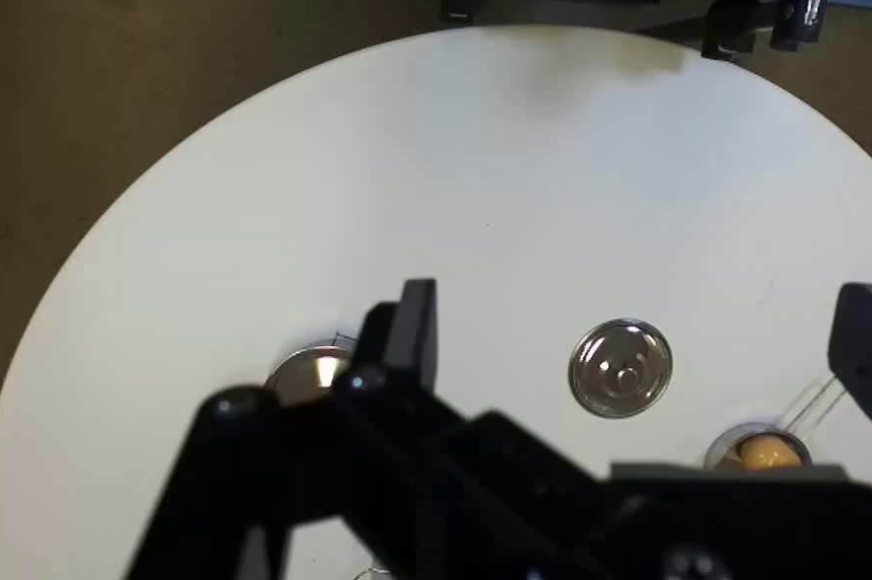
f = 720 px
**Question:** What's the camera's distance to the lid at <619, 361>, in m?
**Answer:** Approximately 0.636 m.

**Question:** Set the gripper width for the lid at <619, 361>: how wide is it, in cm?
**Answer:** Somewhere near 9.2 cm.

